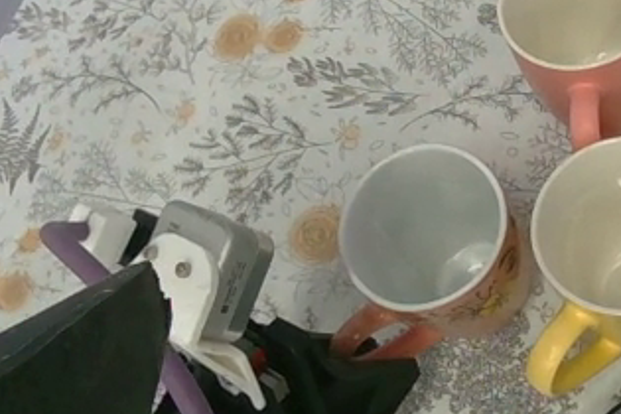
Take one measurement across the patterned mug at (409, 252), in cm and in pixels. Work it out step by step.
Actual size ≈ 8.4 cm
Opposite edges: (342, 252), (523, 252)
Size in the image = 523 - 342 = 181 px
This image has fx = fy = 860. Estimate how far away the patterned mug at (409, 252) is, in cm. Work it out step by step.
Distance = focal length · actual size / size in the image = 860 · 8.4 / 181 = 39.9 cm
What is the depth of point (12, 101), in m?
0.689
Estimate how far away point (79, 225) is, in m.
0.306
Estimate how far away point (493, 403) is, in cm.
44.9
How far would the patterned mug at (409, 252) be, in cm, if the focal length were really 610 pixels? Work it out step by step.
Distance = focal length · actual size / size in the image = 610 · 8.4 / 181 = 28.3 cm
